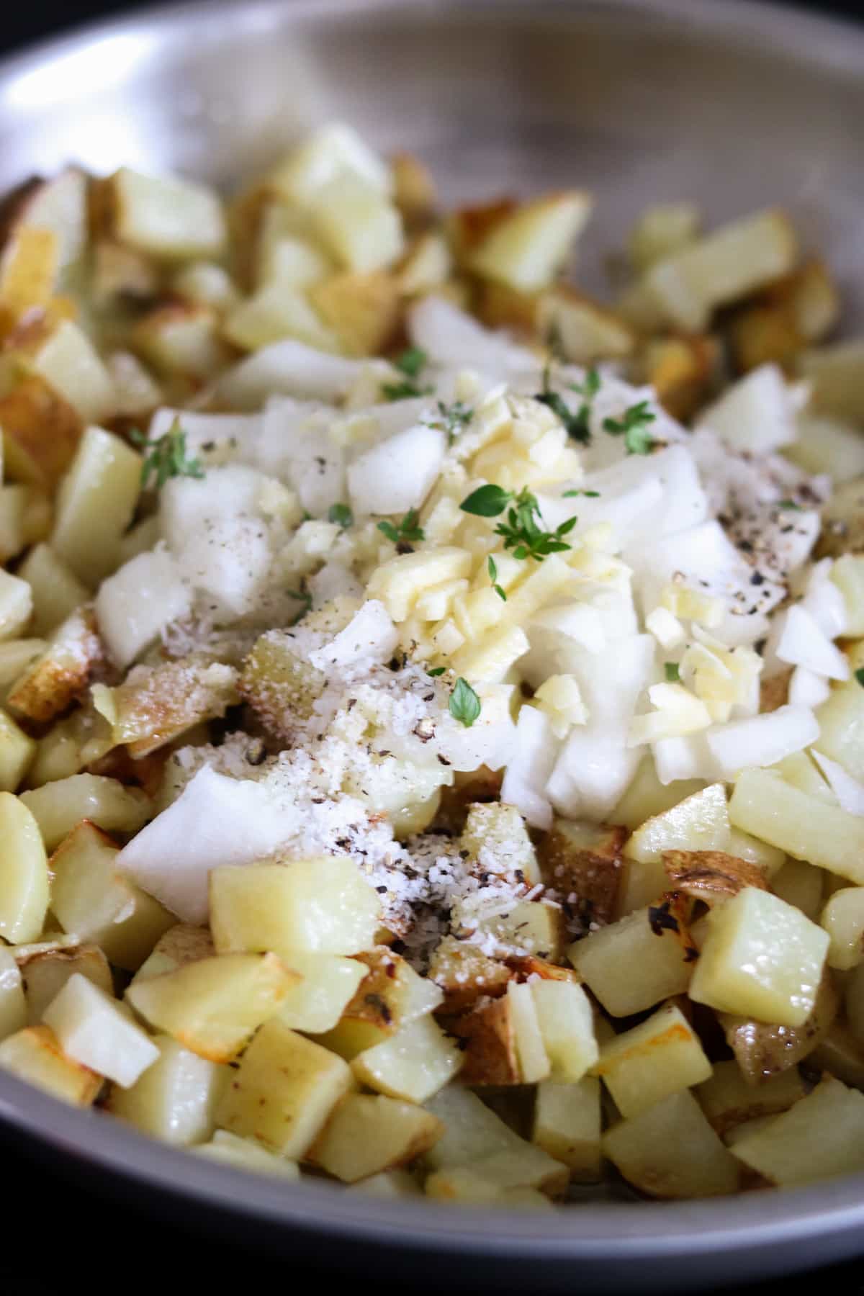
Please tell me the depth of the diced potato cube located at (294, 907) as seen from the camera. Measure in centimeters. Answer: Approximately 21.5 centimeters
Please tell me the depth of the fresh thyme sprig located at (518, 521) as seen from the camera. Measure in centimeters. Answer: Approximately 24.0 centimeters
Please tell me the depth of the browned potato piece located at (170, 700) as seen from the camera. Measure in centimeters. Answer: Approximately 23.9 centimeters
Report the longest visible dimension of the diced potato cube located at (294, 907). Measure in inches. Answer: Approximately 0.8 inches
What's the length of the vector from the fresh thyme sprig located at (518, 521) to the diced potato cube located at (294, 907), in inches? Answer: Approximately 2.3 inches
